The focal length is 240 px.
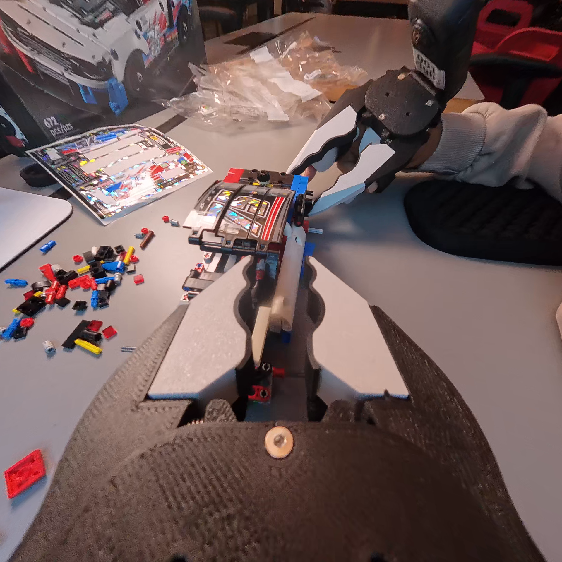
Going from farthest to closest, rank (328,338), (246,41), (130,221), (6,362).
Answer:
(246,41) > (130,221) > (6,362) > (328,338)

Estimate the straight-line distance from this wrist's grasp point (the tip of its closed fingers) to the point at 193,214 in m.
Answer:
0.08

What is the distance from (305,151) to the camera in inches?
10.02

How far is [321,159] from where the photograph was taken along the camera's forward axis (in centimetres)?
26.5

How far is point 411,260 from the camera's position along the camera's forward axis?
9.83 inches

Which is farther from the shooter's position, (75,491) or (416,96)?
(416,96)

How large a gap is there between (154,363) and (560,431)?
0.25 metres

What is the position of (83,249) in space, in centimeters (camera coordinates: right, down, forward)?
(-21.0, -3.4, 25.1)

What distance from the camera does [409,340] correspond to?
7.9 cm

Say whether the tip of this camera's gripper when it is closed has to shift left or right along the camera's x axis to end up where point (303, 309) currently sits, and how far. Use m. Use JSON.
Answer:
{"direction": "right", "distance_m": 0.020}

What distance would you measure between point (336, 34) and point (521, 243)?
3.591 feet

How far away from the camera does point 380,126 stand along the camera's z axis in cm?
23.8

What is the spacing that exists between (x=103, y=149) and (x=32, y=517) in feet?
1.31

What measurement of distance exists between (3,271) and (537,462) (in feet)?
1.50

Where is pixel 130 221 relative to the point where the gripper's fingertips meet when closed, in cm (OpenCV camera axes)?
(-17.9, -5.6, 12.7)

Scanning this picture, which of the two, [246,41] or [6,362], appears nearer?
[6,362]

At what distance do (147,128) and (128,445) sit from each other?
0.47m

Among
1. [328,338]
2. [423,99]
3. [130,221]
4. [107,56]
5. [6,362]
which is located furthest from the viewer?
[107,56]

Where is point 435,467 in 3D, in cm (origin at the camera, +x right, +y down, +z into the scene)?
(3.1, 3.7, 4.7)

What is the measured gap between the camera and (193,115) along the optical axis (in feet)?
1.45

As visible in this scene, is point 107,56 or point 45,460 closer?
point 45,460

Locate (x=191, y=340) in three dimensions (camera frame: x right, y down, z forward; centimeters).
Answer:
(-3.0, 2.0, 7.9)

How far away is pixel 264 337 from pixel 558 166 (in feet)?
1.25

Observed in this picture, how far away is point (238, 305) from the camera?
0.10 metres

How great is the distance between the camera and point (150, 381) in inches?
2.59

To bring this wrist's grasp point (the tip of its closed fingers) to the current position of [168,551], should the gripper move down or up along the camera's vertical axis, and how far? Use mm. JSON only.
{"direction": "down", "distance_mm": 57}

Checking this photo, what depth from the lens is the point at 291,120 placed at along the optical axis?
0.46 meters
